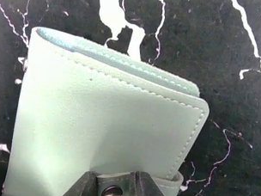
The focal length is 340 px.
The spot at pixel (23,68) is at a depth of 16.8 cm.
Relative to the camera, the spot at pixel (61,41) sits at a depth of 14.6 cm.
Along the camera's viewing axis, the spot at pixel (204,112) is 13.7 cm out.
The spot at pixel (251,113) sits 14.0 cm from the camera.
